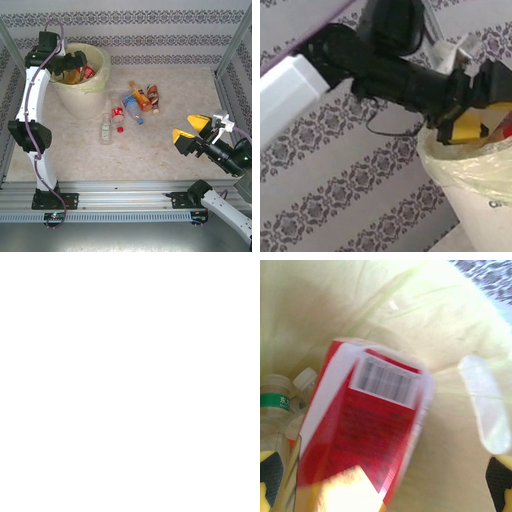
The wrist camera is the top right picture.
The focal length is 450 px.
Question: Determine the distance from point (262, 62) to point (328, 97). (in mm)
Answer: 136 mm.

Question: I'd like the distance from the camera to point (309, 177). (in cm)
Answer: 90.8 cm.

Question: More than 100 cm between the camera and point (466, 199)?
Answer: No.

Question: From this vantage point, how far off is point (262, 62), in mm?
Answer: 873 mm.

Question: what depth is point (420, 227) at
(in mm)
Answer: 1038 mm.

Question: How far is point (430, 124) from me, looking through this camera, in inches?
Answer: 23.9 in.

